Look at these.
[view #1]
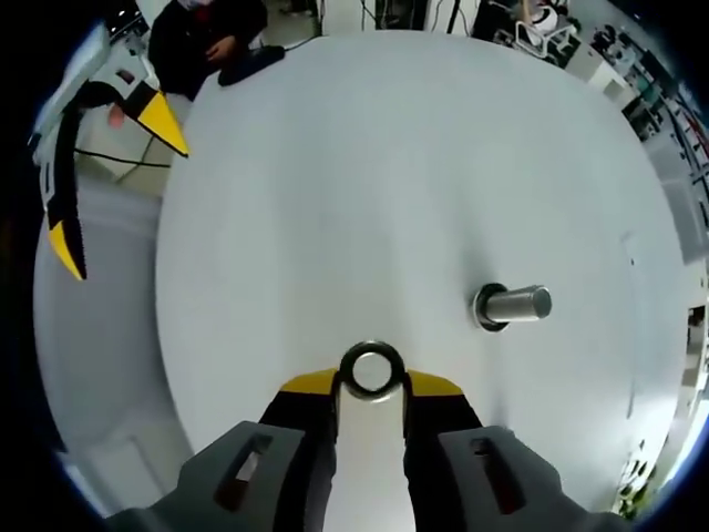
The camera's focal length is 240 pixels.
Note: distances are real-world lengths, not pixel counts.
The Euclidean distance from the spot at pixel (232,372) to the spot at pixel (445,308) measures 18 cm.
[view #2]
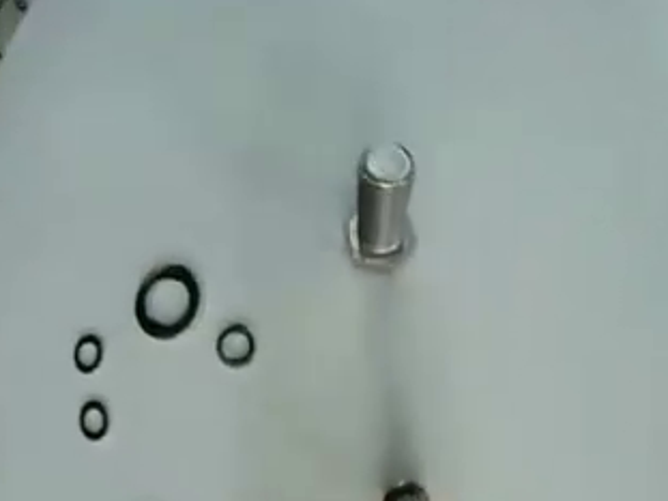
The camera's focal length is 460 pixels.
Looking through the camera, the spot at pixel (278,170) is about 23 cm away.
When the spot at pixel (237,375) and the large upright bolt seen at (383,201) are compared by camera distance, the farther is the spot at pixel (237,375).
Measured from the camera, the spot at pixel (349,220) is 22 cm away.
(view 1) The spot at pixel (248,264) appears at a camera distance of 18 cm.
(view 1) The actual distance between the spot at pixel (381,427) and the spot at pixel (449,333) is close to 9 cm.
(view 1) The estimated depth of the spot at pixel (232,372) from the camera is 16 cm.
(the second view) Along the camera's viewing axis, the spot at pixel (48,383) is 20 cm out.
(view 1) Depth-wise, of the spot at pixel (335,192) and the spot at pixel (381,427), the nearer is the spot at pixel (381,427).
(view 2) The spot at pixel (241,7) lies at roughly 29 cm from the camera.
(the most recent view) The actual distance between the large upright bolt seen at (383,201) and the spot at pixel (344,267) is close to 6 cm.
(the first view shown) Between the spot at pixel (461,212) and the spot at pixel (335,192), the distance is 11 cm.
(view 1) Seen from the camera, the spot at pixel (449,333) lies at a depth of 16 cm.
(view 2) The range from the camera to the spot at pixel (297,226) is 22 cm.
